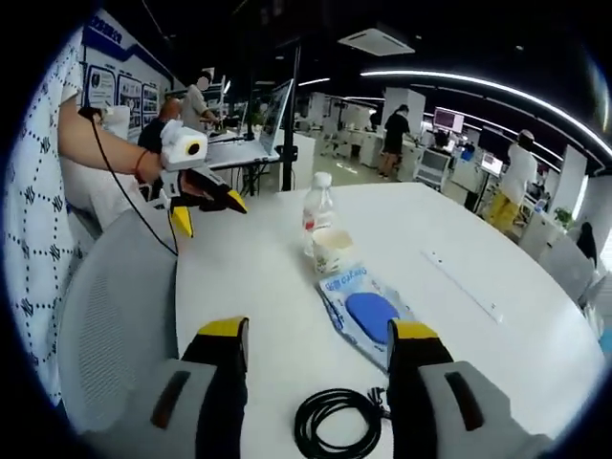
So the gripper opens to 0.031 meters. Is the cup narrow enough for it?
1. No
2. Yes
1
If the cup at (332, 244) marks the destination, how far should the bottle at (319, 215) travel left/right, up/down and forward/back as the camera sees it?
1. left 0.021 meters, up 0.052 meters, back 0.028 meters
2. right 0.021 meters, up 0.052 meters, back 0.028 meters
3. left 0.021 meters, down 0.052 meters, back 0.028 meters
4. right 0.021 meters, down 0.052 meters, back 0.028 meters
4
